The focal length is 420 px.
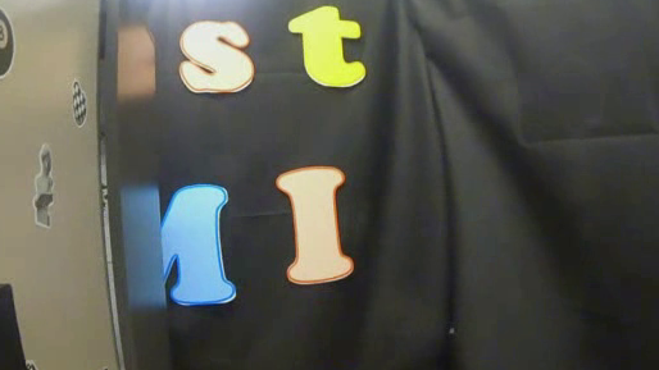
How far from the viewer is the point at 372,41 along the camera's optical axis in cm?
111.4

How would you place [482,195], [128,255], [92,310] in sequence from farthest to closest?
1. [482,195]
2. [128,255]
3. [92,310]

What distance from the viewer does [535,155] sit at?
791 mm

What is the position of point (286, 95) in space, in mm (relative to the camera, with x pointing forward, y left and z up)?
(1003, 99, 254)

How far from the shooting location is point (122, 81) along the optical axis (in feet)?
1.29

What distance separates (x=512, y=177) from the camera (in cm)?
83.0

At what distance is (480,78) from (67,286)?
37.29 inches

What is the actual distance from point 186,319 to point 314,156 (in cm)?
52.7

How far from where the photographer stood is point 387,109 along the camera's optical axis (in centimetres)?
107.0

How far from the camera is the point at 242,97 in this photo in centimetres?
96.0

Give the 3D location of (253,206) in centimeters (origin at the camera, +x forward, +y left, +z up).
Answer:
(92.4, 17.3, -5.6)

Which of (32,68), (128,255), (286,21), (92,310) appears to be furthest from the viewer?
(286,21)

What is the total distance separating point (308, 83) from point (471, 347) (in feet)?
2.65

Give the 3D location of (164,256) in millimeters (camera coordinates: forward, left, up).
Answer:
(816, 350, -175)

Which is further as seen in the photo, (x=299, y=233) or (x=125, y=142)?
(x=299, y=233)

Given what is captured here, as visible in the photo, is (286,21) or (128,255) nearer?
(128,255)

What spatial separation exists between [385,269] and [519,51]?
26.17 inches

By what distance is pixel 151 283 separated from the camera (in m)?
0.52

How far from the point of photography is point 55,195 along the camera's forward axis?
0.821 ft

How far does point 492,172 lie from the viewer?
86.6cm

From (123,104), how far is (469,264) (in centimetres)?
76.5

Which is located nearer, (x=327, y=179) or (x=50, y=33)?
(x=50, y=33)

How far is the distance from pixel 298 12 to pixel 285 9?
0.121 ft
